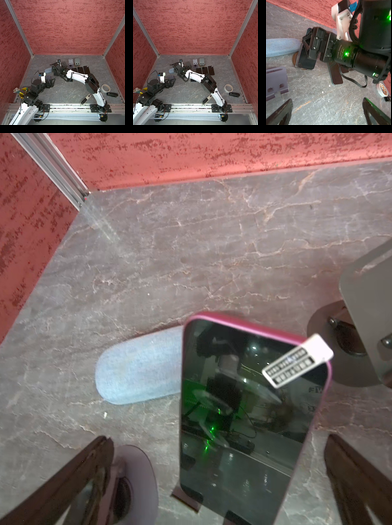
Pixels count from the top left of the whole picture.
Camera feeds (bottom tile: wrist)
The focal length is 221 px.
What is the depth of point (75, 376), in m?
0.283
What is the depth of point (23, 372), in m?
0.309
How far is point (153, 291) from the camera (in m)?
0.307
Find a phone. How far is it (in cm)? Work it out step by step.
Pixel: (246, 415)
Endpoints: (180, 404), (303, 442)
Apparent span = √((303 - 180)² + (442 - 404)²) = 129 px
True span ≈ 6.9 cm
Distance = focal length × true span / apparent span = 221 × 6.9 / 129 = 11.8 cm
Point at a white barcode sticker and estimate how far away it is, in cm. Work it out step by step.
Pixel: (298, 360)
Endpoints: (269, 382), (326, 343)
Apparent span = √((326 - 269)² + (382 - 343)²) = 69 px
True span ≈ 3.0 cm
Distance = focal length × true span / apparent span = 221 × 3.0 / 69 = 9.6 cm
